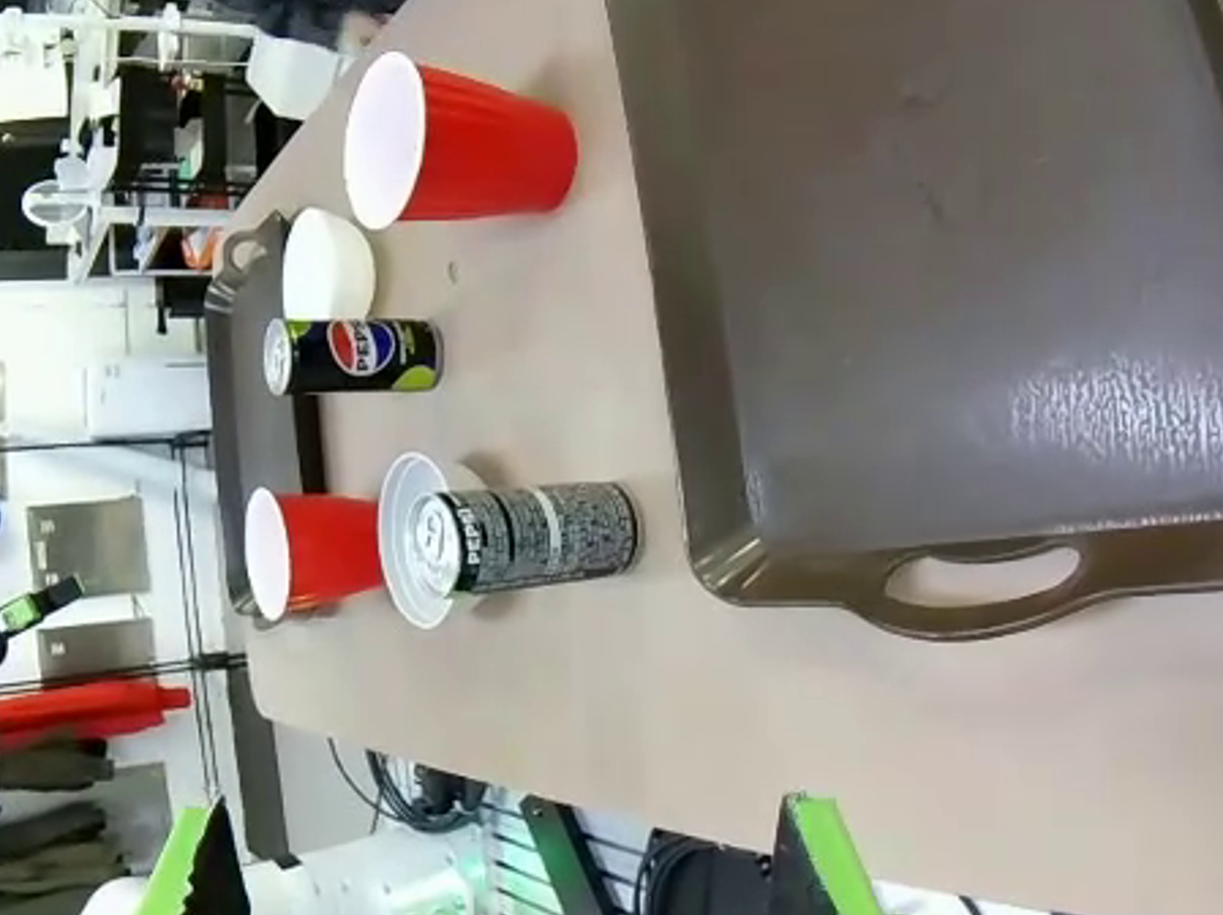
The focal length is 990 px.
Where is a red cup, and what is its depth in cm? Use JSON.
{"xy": [445, 145], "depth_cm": 47.4}
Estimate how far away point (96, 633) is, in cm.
388.5
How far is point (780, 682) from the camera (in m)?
0.438
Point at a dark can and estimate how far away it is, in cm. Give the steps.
Pixel: (306, 355)
Edges: (265, 356), (439, 356)
Apparent size = 439 - 265 = 174 px
Physical size ≈ 12.1 cm
Distance = focal length * physical size / apparent size = 990 * 12.1 / 174 = 68.8 cm
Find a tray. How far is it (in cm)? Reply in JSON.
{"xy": [984, 314], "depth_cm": 32.5}
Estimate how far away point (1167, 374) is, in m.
0.265
